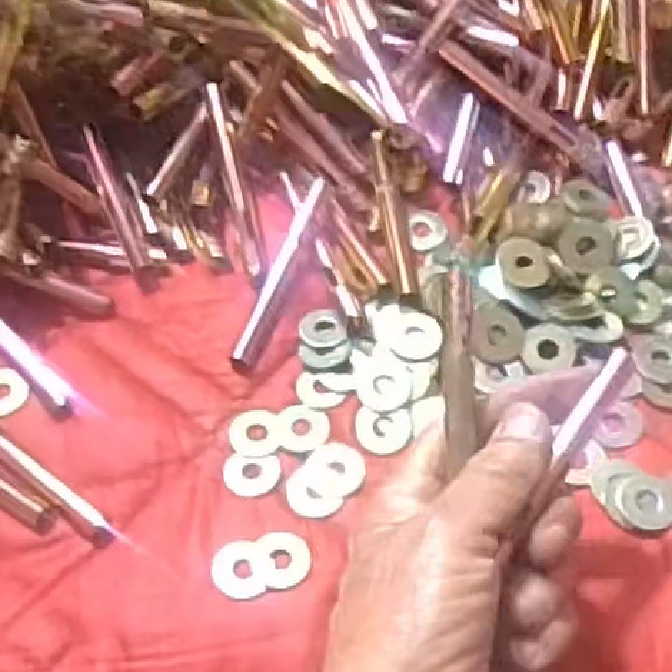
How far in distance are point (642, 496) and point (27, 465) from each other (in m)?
0.235

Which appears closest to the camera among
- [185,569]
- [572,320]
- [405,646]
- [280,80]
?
[405,646]

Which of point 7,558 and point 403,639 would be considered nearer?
point 403,639

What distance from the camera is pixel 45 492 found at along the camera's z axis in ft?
1.324

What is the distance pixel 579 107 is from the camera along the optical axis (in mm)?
477

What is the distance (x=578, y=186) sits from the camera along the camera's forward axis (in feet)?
1.505

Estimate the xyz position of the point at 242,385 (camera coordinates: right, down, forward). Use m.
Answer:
(-0.038, 0.020, 0.430)

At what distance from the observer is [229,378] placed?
0.432 m

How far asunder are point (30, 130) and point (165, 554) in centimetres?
19.1

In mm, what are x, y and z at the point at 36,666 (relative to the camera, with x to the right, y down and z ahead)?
(-105, 116, 368)

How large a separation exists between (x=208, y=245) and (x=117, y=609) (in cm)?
16.4

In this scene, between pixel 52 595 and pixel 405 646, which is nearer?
pixel 405 646

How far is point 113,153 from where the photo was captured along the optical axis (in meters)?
0.476

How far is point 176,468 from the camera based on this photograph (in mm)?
410

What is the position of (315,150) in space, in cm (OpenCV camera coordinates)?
(-0.9, -8.3, 47.6)

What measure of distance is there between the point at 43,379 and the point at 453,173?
7.79 inches

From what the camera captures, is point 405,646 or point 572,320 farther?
point 572,320

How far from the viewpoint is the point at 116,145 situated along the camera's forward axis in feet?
1.566

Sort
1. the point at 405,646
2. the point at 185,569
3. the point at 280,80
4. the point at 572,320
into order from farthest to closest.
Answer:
the point at 280,80 > the point at 572,320 > the point at 185,569 > the point at 405,646

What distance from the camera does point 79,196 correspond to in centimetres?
46.5

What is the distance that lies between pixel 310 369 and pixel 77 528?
110 millimetres

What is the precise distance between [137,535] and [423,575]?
14.8 cm

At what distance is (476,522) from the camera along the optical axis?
0.294m
